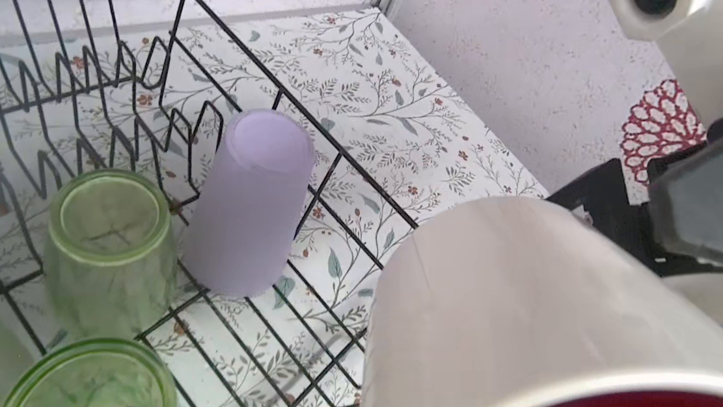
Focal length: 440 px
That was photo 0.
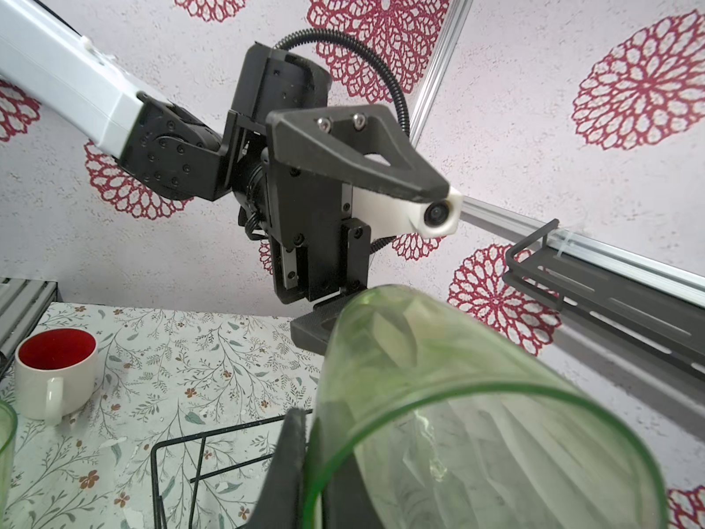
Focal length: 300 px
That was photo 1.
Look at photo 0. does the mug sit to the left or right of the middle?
right
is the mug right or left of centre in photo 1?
left
